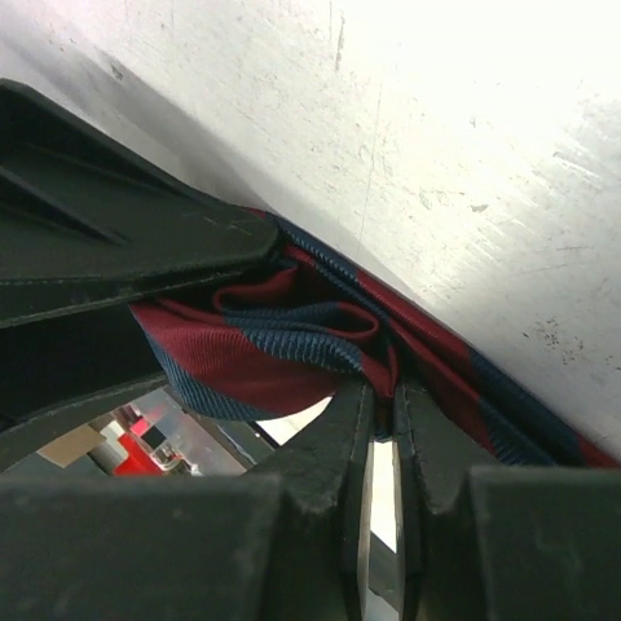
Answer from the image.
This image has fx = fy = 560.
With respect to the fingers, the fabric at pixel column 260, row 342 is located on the left.
